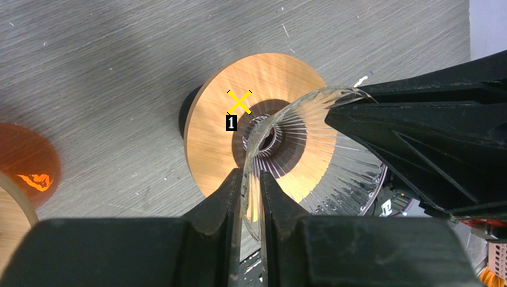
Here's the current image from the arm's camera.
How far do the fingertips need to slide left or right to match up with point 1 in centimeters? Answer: left: 0.7
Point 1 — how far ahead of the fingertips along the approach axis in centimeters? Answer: 4.7
